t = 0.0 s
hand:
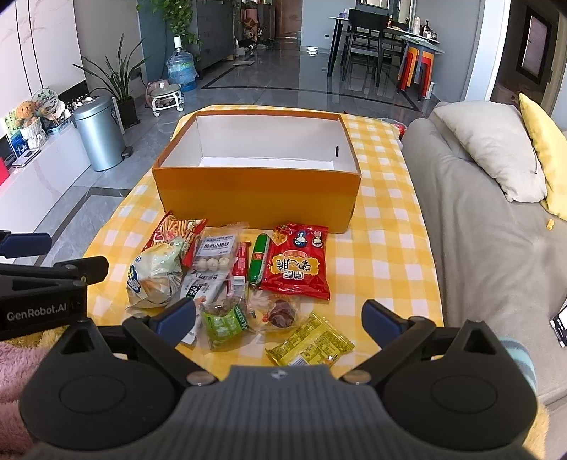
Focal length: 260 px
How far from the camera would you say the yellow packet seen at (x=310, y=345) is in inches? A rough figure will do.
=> roughly 11 in
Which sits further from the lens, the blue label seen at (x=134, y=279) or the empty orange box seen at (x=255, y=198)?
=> the empty orange box
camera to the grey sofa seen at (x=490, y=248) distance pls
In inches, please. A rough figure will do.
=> roughly 18 in
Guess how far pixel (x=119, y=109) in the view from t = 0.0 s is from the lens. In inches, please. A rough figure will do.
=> roughly 60 in
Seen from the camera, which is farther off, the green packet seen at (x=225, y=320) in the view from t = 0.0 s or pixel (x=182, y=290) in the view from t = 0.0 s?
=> pixel (x=182, y=290) in the view from t = 0.0 s
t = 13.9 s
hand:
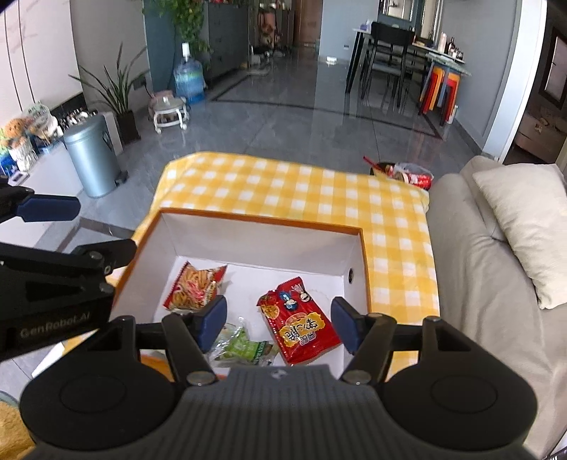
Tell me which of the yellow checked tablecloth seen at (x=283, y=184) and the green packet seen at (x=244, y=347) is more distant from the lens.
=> the yellow checked tablecloth
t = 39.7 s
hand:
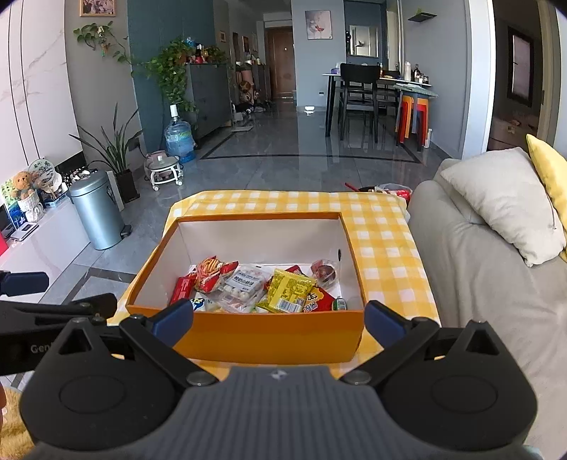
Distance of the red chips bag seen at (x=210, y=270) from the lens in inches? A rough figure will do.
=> roughly 17 in
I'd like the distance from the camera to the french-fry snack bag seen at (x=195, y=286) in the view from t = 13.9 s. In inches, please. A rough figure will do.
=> roughly 14 in
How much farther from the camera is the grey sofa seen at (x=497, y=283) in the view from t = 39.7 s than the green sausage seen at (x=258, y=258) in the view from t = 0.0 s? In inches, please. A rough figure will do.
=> 3 in
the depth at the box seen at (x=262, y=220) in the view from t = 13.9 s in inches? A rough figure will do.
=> roughly 14 in
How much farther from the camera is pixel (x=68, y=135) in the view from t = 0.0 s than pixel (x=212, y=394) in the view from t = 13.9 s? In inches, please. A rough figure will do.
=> 41 in
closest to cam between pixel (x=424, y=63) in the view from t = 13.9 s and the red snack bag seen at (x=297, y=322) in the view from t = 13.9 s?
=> the red snack bag seen at (x=297, y=322) in the view from t = 13.9 s
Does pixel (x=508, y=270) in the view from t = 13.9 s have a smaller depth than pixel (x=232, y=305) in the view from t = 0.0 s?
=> no
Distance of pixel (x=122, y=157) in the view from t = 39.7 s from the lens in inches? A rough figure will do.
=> roughly 66 in
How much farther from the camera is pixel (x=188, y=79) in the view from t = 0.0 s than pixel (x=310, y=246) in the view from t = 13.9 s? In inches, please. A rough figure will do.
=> 68 in
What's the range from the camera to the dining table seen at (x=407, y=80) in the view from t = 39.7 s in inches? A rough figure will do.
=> roughly 96 in
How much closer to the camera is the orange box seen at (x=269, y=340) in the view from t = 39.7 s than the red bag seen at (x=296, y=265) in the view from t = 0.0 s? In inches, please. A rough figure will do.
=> 2 in
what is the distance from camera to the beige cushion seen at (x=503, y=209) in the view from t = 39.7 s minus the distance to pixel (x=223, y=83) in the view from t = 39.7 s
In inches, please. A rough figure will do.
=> roughly -105 in
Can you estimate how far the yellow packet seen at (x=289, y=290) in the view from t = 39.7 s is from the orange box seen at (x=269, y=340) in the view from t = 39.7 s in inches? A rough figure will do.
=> roughly 4 in
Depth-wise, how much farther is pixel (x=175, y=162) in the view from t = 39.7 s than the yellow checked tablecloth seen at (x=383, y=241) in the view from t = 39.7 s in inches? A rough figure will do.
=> roughly 52 in
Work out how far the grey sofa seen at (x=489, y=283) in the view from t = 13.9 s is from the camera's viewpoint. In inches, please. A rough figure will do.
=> roughly 18 in
